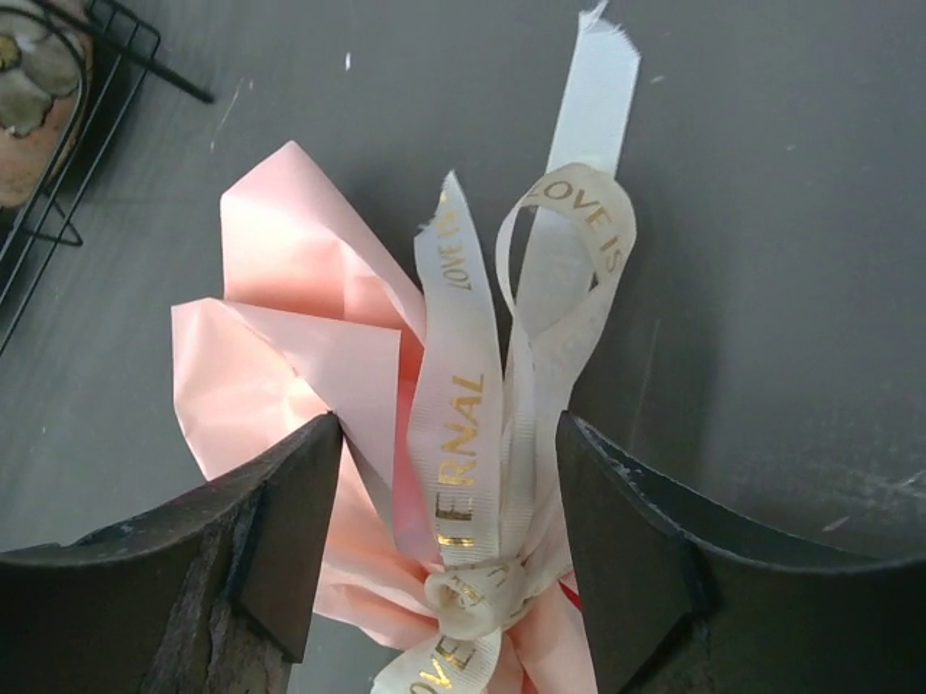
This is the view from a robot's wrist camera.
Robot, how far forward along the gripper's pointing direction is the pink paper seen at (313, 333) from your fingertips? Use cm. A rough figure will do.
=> around 3 cm
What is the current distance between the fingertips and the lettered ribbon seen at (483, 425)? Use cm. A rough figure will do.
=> around 1 cm
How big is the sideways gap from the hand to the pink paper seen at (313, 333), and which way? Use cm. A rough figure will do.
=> left 4 cm
